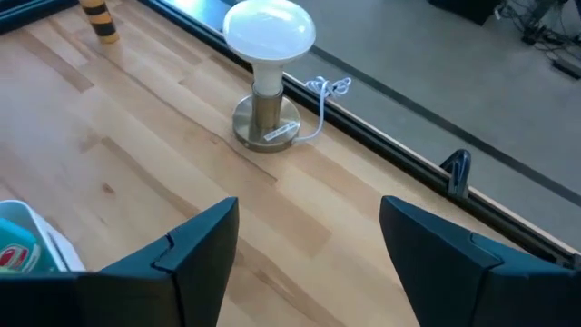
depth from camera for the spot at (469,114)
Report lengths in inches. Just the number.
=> 67.0
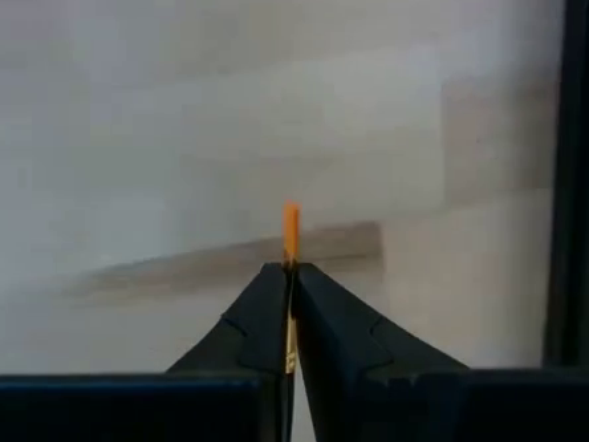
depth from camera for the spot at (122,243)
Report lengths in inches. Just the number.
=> 4.4
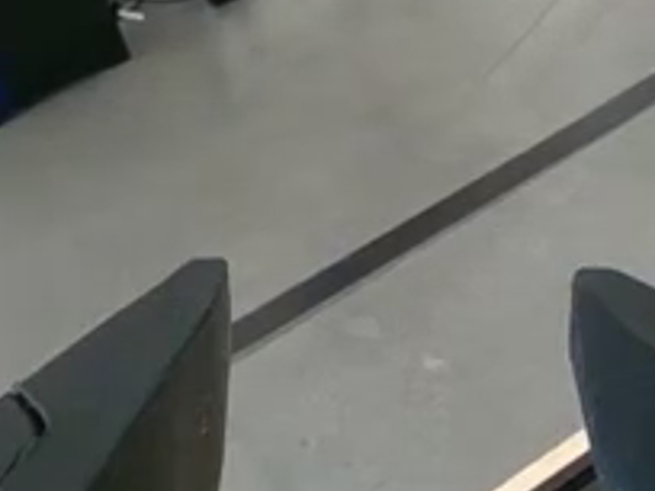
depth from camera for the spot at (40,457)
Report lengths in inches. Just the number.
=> 2.6
